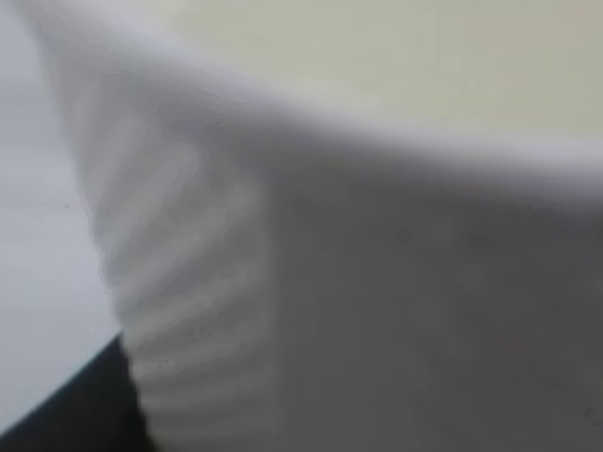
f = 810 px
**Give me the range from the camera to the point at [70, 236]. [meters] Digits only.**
0.36

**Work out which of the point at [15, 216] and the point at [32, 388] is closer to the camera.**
point at [32, 388]

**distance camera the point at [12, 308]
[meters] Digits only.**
0.33

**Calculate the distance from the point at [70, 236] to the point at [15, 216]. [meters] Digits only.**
0.03

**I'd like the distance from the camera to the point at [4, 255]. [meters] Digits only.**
0.35

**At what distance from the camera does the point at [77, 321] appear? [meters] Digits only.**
0.32

